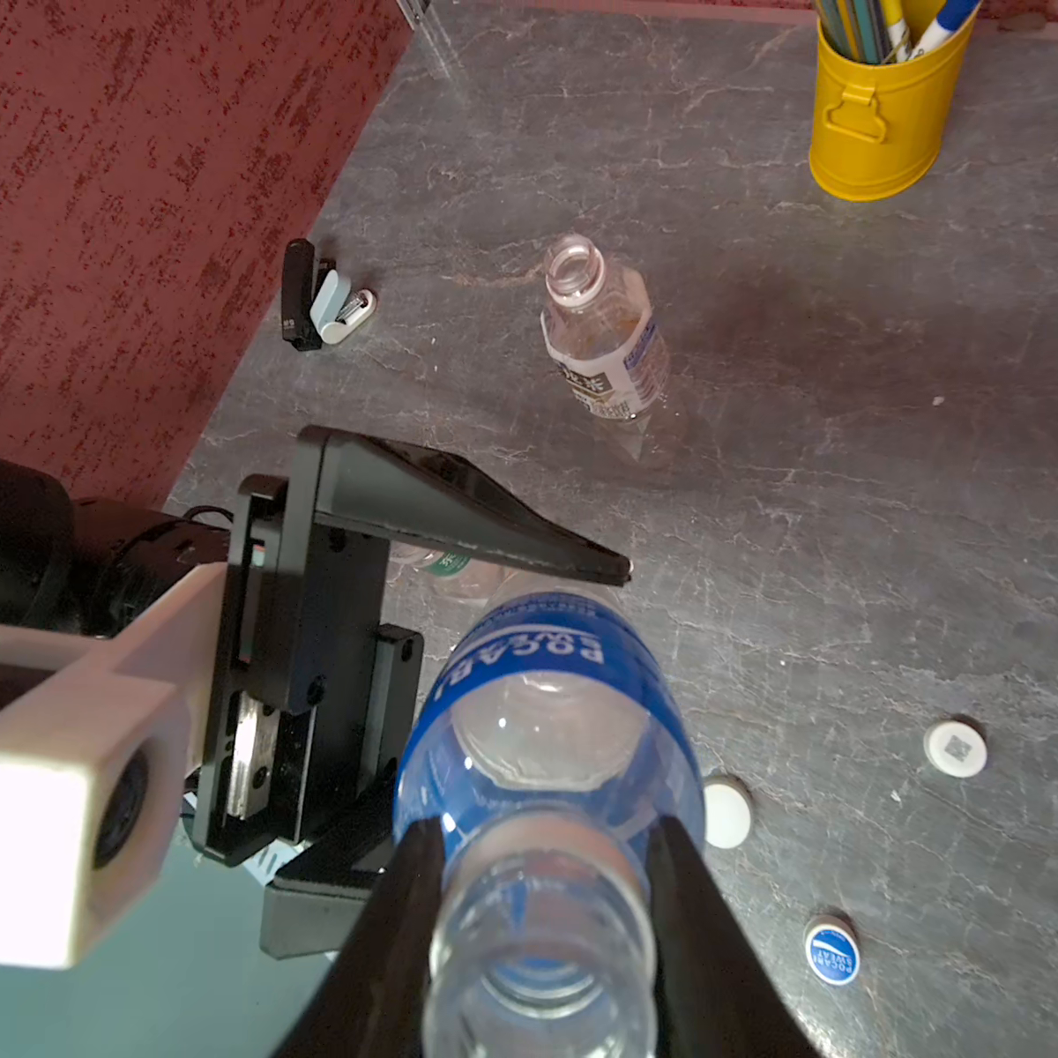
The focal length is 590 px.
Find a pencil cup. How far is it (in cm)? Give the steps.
Position in the image: (879, 122)
Edges: (815, 101), (947, 110)
Apparent size = sqrt((947 - 815)^2 + (110 - 101)^2) = 132 px
Physical size: about 8.6 cm
Depth = focal length * physical size / apparent size = 590 * 8.6 / 132 = 38.4 cm
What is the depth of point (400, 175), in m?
0.656
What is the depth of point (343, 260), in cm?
65.5
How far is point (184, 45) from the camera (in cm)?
57.3
